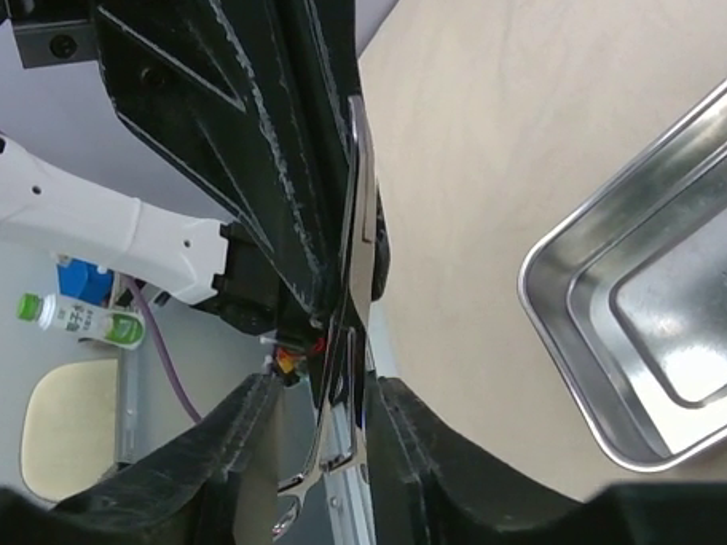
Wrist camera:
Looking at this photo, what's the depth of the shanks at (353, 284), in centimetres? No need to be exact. 11 cm, roughly.
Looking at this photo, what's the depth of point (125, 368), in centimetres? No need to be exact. 97 cm, roughly.
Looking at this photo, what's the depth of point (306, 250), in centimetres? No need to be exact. 11 cm, roughly.
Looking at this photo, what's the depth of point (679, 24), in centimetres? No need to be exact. 43 cm, roughly.
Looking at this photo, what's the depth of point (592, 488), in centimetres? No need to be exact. 38 cm, roughly.
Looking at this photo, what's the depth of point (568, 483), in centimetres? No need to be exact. 39 cm, roughly.
